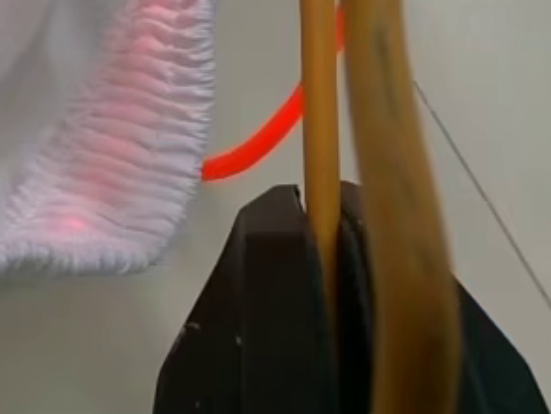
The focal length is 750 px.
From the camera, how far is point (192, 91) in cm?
9.4

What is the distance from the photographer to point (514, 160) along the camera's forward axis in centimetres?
30.1

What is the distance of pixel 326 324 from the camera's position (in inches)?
2.69

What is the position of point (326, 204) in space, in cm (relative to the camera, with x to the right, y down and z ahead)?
(0.5, 0.0, 7.7)

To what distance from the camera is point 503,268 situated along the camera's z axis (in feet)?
0.904

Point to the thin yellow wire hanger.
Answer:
(380, 68)

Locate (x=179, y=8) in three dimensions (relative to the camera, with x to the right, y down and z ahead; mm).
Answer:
(-13, -26, 95)

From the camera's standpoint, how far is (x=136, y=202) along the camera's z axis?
9.4 centimetres

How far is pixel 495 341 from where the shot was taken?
71 millimetres

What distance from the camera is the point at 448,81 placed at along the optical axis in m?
0.296

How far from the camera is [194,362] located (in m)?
0.067
